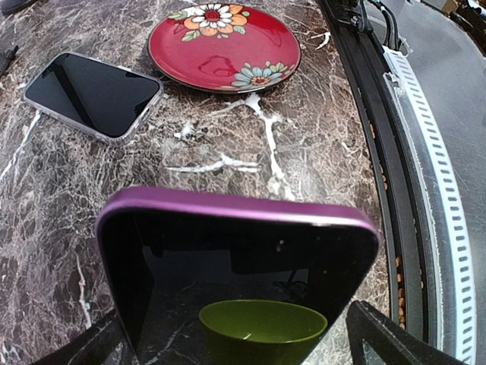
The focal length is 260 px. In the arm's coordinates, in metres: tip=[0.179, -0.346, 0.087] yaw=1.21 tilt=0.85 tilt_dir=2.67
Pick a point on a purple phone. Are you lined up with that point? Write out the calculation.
Purple phone: at (175, 245)
Going straight down, the gripper lands at: (243, 321)
Error right in the image: about -0.021 m
Error up in the image: about 0.022 m
Image right, in the arm's axes = (cos(yaw), sin(yaw)) = (cos(1.21), sin(1.21)) = (0.353, 0.936)
Image up, in the arm's axes = (-sin(yaw), cos(yaw)) = (-0.936, 0.353)
Move = error right * image right + error up * image up = -0.021 * (0.353, 0.936) + 0.022 * (-0.936, 0.353) = (-0.028, -0.012) m
New position = tip + move = (0.179, -0.346) + (-0.028, -0.012) = (0.151, -0.358) m
Distance to move = sqrt((-0.028)^2 + (-0.012)^2) = 0.030 m
Lined up (within 0.02 m)? 0.030 >= 0.02, so no
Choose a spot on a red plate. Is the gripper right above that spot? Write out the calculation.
Red plate: at (213, 47)
Going straight down, the gripper lands at: (243, 321)
Error right in the image: about -0.017 m
Error up in the image: about 0.244 m
Image right, in the arm's axes = (cos(yaw), sin(yaw)) = (cos(1.21), sin(1.21)) = (0.353, 0.936)
Image up, in the arm's axes = (-sin(yaw), cos(yaw)) = (-0.936, 0.353)
Move = error right * image right + error up * image up = -0.017 * (0.353, 0.936) + 0.244 * (-0.936, 0.353) = (-0.234, 0.070) m
New position = tip + move = (0.179, -0.346) + (-0.234, 0.070) = (-0.055, -0.276) m
Distance to move = sqrt((-0.234)^2 + 0.070^2) = 0.244 m
Lined up (within 0.02 m)? 0.244 >= 0.02, so no
